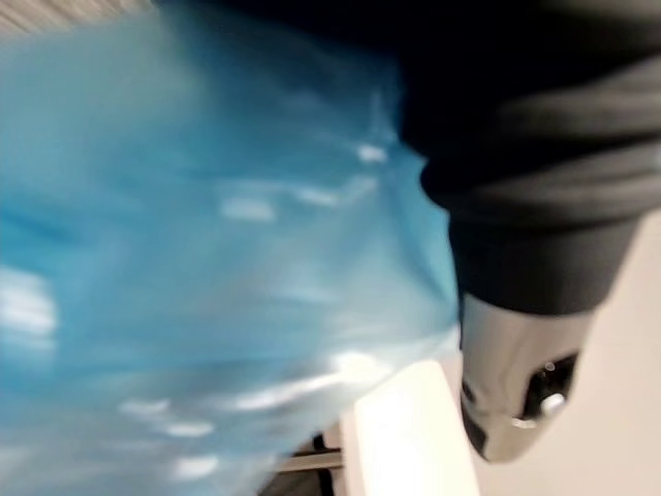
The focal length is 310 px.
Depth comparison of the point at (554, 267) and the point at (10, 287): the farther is the point at (10, 287).
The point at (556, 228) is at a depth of 69 mm.
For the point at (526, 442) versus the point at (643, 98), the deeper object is the point at (526, 442).
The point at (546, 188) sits 67 mm from the camera.
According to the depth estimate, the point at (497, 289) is 80 mm from the camera.
